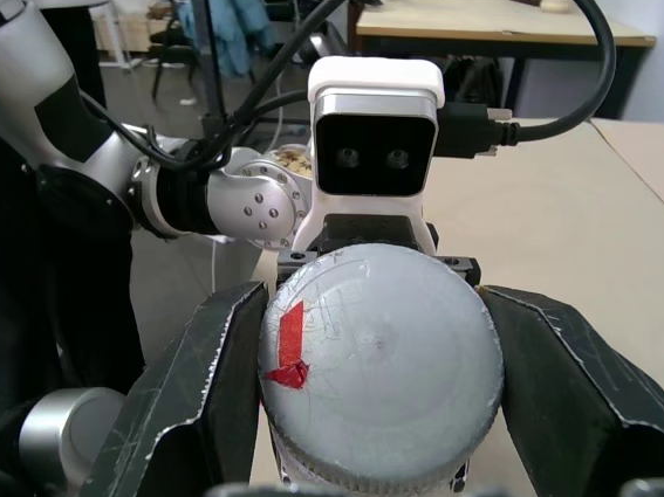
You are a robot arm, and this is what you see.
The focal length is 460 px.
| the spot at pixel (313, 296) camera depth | 9.2 cm. |
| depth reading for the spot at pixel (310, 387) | 8.2 cm. |
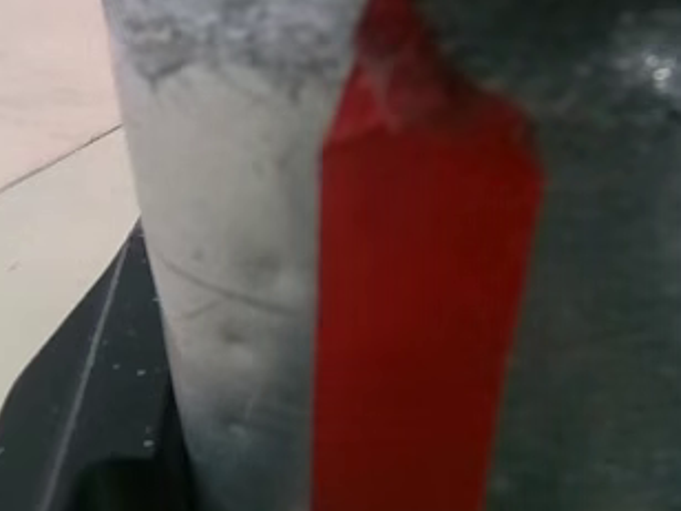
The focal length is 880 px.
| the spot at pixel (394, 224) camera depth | 5.8 cm. |
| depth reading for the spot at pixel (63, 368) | 6.8 cm. |
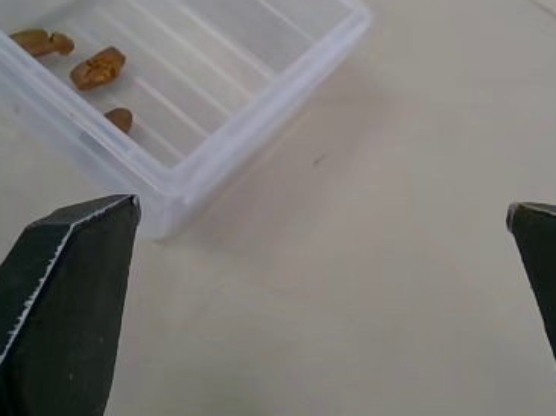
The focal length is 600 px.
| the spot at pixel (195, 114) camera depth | 21.7 cm. |
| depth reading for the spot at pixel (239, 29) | 24.5 cm. |
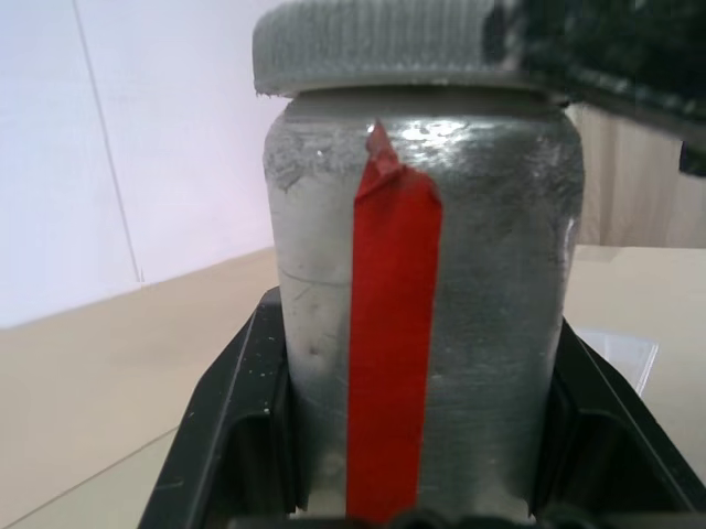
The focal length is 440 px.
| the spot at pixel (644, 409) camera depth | 6.1 cm. |
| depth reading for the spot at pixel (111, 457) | 27.6 cm. |
